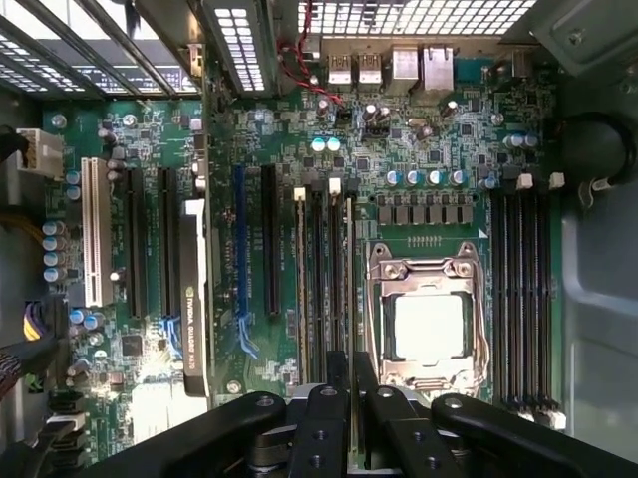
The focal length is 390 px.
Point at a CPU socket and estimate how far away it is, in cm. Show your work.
Pixel: (433, 344)
Edge pixels: (426, 259), (427, 395)
Span in the image = √((427 - 426)² + (395 - 259)²) = 136 px
Actual span ≈ 8.5 cm
Depth = focal length · actual span / span in the image = 390 · 8.5 / 136 = 24.4 cm
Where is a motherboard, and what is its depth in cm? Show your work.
Pixel: (255, 238)
Edge pixels: (45, 277), (559, 239)
Span in the image = √((559 - 45)² + (277 - 239)²) = 515 px
Actual span ≈ 31.6 cm
Depth = focal length · actual span / span in the image = 390 · 31.6 / 515 = 23.9 cm
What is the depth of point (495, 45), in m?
0.219
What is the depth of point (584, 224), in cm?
23.8
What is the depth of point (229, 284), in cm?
20.6
